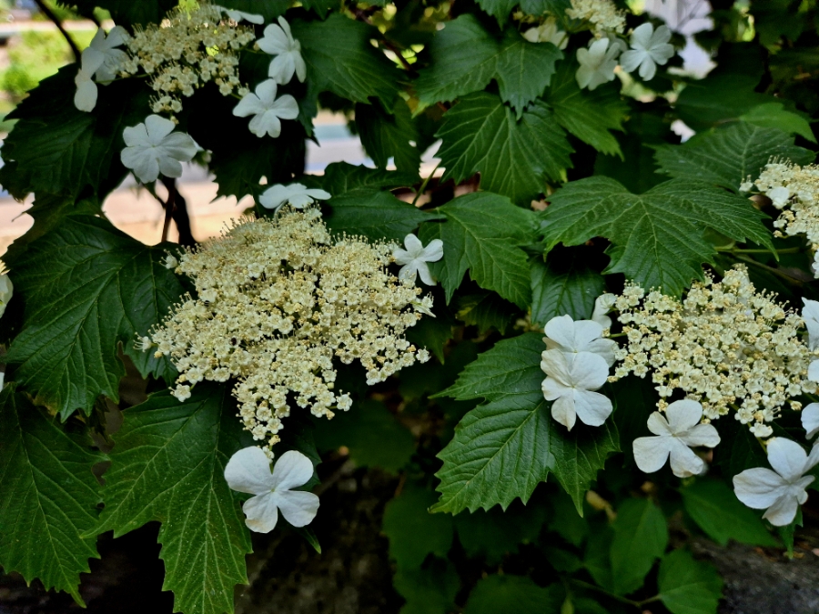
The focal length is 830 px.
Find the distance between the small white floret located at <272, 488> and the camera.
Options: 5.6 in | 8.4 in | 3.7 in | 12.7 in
8.4 in
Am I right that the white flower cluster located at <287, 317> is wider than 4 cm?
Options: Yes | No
Yes
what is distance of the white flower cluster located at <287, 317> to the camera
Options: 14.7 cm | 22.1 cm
22.1 cm
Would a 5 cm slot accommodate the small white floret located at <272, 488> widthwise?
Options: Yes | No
Yes
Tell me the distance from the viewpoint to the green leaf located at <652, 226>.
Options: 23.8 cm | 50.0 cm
23.8 cm
